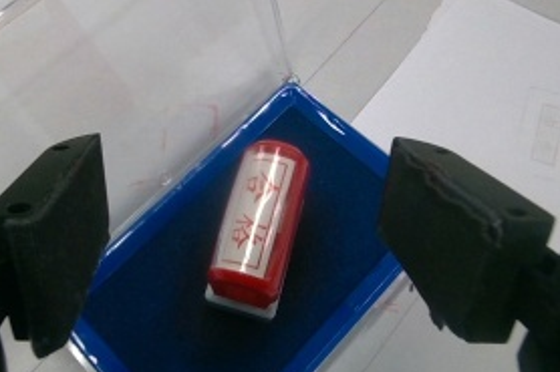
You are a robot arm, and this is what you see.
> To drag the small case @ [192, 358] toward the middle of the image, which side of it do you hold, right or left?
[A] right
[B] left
A
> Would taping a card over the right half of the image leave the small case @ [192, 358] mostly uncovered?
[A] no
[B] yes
B
